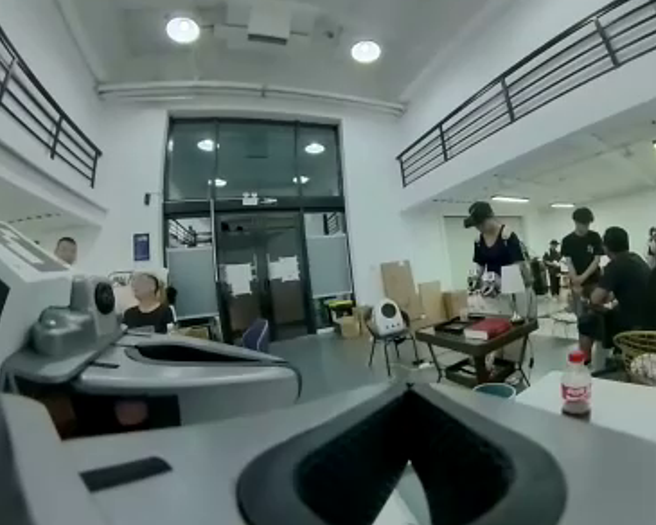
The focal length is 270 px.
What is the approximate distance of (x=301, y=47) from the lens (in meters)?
4.380

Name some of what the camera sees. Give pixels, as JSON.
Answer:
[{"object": "cup", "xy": [496, 391]}]

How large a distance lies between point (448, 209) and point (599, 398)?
6.537 m

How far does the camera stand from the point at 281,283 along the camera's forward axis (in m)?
5.589

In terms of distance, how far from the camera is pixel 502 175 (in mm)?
3843

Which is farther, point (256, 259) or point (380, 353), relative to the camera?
point (256, 259)

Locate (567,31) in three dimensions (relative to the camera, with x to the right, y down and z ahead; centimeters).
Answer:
(255.5, -278.1, 173.4)

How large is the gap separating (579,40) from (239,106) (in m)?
5.776

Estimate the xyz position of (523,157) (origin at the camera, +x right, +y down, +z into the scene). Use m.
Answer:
(2.477, -1.409, 2.772)

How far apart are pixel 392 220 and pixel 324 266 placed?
1.831 meters

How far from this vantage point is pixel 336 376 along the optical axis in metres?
3.112

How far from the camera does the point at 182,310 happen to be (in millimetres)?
5117

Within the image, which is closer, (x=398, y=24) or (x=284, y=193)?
(x=398, y=24)

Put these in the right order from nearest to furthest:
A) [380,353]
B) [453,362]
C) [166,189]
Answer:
[453,362] < [380,353] < [166,189]

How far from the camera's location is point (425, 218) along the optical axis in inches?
240.18

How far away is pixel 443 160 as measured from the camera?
4.459 metres

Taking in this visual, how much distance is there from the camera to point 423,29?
3.890m

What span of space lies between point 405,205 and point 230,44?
4.647 m
